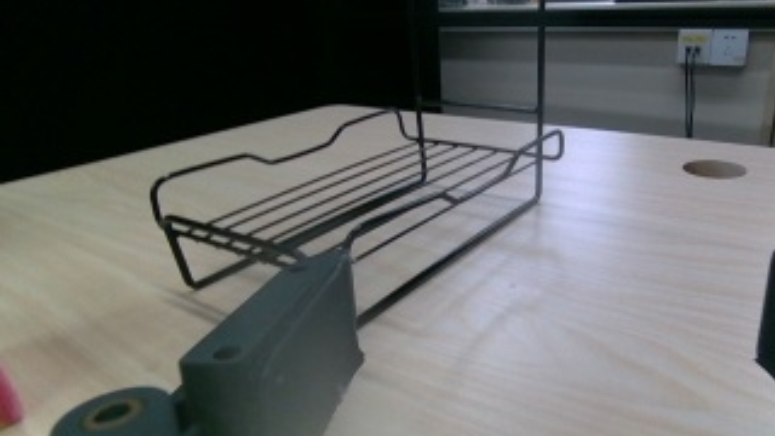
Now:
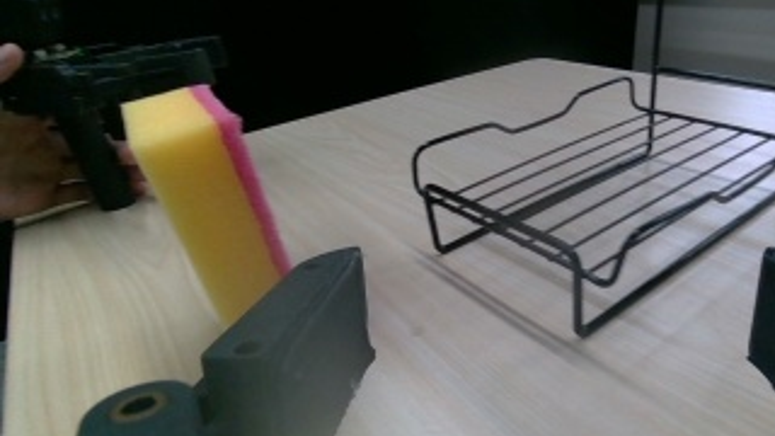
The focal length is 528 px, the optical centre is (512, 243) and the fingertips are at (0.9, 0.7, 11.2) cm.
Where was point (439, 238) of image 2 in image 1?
[191, 274]
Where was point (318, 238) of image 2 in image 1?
[43, 293]
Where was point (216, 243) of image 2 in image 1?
out of view
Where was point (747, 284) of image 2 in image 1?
[496, 278]
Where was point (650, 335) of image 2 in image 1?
[399, 332]
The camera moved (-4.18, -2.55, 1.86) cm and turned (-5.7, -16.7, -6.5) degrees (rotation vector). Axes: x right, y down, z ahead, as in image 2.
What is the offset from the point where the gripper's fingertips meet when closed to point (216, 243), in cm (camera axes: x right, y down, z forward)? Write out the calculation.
Match in image 1: out of view, so can't triangulate
Depth ≈ 17.9 cm
Right of the camera = (x − centre x) × depth / focal length = (216 − 512) × 17.9 / 528 = -10.0 cm
Down from the camera = (y − centre y) × depth / focal length = (243 − 243) × 17.9 / 528 = 0.0 cm
From the fingertips = (right, down, depth) − fingertips = (-10.0, 0.0, 17.9) − (0.9, 0.7, 11.2) = (-10.9, -0.7, 6.7) cm
Between the fingers? no
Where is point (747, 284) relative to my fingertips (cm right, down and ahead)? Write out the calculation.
Match in image 1: (496, 278)
Lens distortion: small
With the camera's turn undone = (496, 278) rotated by (5.7, 16.7, 6.5) degrees = (652, 232)
Parallax in x = 652 − 747 = -95 px
Pixels from centre = 652 − 512 = 140 px
Depth = (focal length × move right − pixels from centre × move ahead) / parallax = (528 × (-4.18) − 140 × 1.86) / (-95) = (-2207.04 − 260.4) / (-95) = -2467.44 / (-95) = 26.0 cm
Right of the camera = (x − centre x) × depth / focal length = (747 − 512) × 26.0 / 528 = 11.6 cm
Down from the camera = (y − centre y) × depth / focal length = (284 − 243) × 26.0 / 528 = 2.0 cm
From the fingertips = (right, down, depth) − fingertips = (11.6, 2.0, 26.0) − (0.9, 0.7, 11.2) = (10.7, 1.3, 14.8) cm
Between the fingers? no
